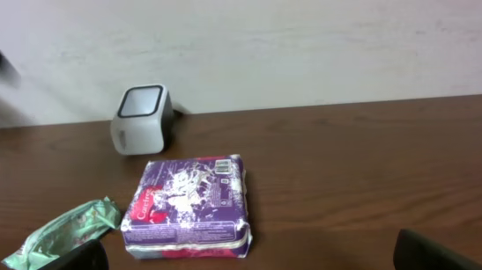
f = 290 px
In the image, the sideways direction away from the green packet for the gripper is right.
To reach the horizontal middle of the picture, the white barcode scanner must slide right.
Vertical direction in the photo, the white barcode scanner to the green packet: down.
